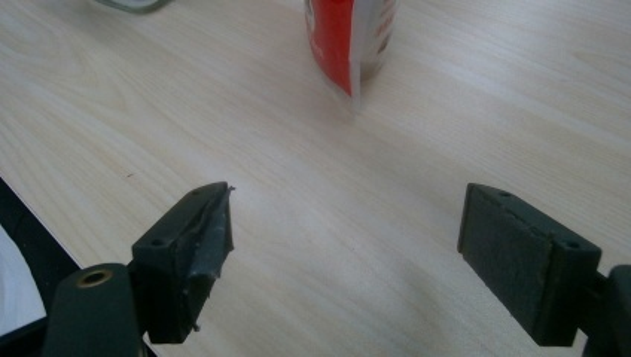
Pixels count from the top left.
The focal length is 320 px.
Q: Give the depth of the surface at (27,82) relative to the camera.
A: 7.7 inches
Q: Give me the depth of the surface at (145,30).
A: 8.5 inches
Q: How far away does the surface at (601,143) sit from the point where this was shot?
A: 6.1 inches
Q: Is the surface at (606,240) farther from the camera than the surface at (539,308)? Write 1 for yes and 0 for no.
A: 1
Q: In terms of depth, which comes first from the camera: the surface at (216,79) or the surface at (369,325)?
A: the surface at (369,325)
